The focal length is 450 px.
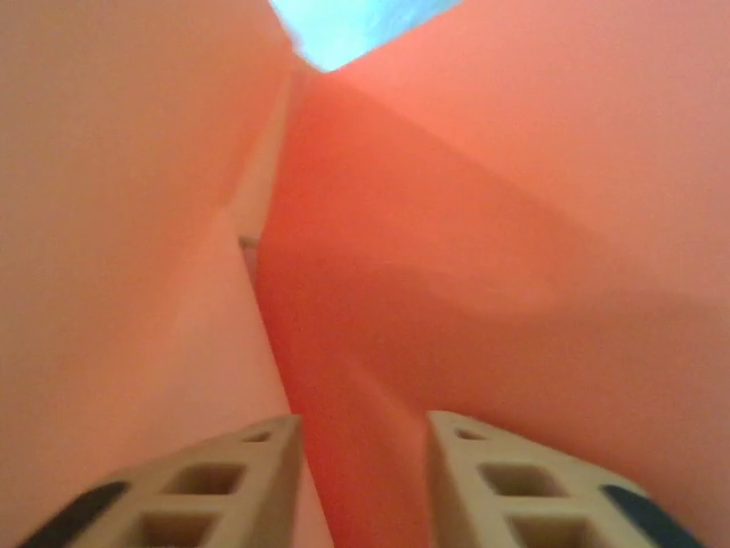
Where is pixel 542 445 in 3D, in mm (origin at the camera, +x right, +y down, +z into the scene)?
(30, 29, 75)

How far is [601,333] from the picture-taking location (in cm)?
7.7

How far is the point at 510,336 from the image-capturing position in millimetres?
89

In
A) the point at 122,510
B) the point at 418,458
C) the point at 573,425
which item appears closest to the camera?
the point at 122,510

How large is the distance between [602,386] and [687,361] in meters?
0.013

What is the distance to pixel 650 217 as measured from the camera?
0.073 meters

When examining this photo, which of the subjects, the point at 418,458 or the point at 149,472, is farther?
the point at 418,458

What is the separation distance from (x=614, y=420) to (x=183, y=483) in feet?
0.232

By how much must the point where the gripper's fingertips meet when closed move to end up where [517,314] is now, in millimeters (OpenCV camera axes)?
(30, -25, -6)

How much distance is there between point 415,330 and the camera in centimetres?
10.5

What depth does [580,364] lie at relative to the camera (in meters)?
0.079

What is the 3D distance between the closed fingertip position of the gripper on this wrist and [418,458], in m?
0.018

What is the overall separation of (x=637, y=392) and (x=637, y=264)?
21 millimetres

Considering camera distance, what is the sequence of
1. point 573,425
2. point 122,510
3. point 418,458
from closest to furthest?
1. point 122,510
2. point 573,425
3. point 418,458

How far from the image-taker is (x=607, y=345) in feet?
0.250

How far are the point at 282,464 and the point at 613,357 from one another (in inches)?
2.29

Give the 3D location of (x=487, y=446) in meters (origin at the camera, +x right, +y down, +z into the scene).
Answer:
(0.021, 0.030, 0.075)

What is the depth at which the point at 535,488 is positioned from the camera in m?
0.072

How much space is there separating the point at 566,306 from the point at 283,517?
0.061m

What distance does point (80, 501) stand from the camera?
61mm

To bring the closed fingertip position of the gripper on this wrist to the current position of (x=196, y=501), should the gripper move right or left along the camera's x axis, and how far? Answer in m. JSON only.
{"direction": "left", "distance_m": 0.023}

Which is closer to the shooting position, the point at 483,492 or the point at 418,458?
the point at 483,492

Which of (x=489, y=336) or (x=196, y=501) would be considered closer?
(x=196, y=501)

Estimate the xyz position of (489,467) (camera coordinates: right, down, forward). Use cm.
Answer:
(2.0, 3.1, 7.1)

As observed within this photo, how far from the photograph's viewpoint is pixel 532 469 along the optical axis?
0.234 feet
